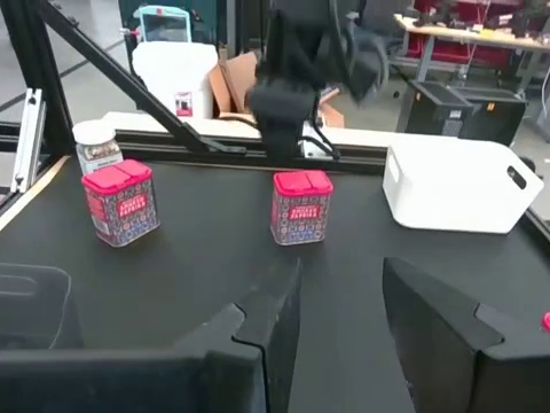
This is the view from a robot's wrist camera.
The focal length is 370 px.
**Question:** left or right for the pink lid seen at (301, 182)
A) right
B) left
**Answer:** B)

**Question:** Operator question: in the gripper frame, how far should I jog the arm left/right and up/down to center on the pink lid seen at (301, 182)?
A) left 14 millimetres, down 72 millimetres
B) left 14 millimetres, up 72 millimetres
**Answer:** A)

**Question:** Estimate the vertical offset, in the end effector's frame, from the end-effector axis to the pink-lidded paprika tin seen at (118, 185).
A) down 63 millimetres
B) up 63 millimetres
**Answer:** A)

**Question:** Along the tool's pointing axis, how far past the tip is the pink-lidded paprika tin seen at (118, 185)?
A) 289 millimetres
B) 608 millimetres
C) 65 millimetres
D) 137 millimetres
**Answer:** A)

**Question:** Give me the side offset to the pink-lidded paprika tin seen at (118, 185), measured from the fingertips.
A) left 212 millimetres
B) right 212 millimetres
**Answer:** A)

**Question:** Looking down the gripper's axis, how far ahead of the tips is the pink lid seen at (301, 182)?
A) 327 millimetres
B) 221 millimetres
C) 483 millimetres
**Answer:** A)

